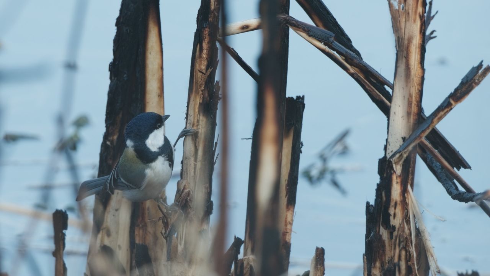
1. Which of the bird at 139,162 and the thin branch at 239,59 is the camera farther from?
It's the bird.
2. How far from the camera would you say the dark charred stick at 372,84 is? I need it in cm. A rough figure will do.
It's roughly 64 centimeters from the lens.
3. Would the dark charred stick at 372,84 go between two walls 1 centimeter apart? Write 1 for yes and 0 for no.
0
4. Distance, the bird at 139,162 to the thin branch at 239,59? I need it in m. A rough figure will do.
About 0.30 meters apart.
